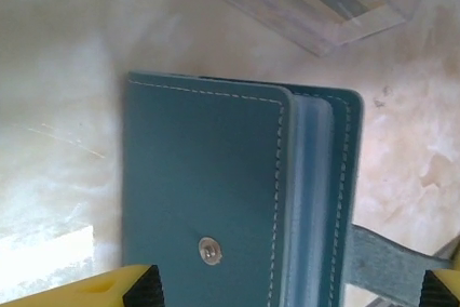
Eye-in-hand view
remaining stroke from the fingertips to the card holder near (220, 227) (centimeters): 3
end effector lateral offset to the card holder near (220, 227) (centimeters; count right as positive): -2
